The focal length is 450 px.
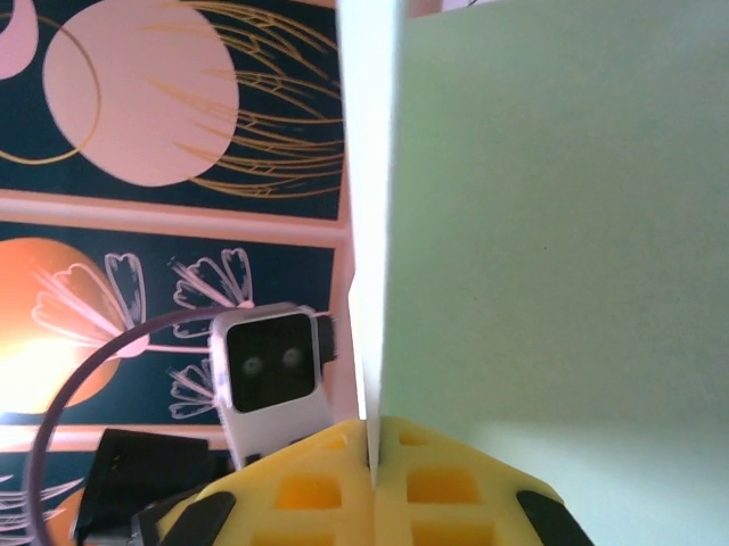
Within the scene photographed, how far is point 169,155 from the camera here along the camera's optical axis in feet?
2.10

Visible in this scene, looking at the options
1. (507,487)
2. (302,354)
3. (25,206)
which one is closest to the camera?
(507,487)

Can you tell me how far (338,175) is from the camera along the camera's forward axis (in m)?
0.69

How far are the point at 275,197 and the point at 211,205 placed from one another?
0.09 meters

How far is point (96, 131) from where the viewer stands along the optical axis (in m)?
0.62

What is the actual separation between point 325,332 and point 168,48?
58.7cm

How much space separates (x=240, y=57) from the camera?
63.6 centimetres

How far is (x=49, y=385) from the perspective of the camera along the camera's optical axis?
25.53 inches

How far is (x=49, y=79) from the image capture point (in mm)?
595

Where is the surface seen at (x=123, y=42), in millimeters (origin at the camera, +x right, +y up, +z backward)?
(-327, 320, -606)

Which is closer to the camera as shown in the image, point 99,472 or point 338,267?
point 99,472

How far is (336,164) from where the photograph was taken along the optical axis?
2.245 feet

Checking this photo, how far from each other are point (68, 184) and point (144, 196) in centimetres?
9.8

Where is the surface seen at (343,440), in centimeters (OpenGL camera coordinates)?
(-0.4, -2.9, -7.9)

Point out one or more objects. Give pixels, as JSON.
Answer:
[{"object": "paper", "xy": [547, 228]}]

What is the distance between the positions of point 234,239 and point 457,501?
649mm

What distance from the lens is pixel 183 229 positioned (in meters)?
0.66

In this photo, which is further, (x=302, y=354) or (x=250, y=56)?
(x=250, y=56)
